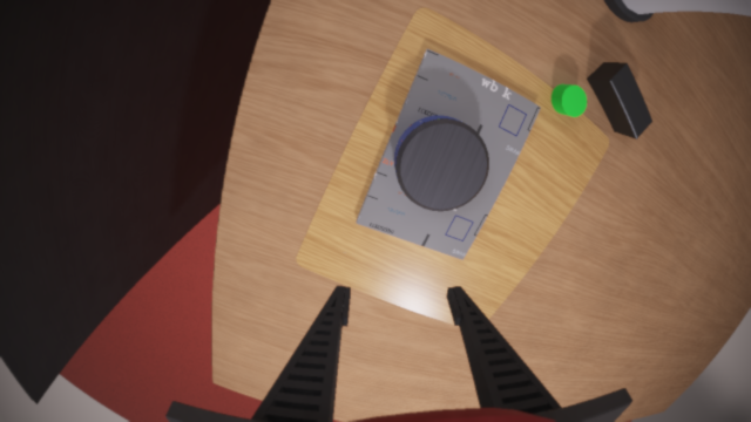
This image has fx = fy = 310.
Would the gripper have to move left or right to meet the book?
a) left
b) right
b
What side-to-side motion aligns the claw with the block?
a) 24 cm to the right
b) 24 cm to the left
a
So is the cylinder at pixel column 569, row 100 left of the fingers, or right of them?
a) left
b) right
b
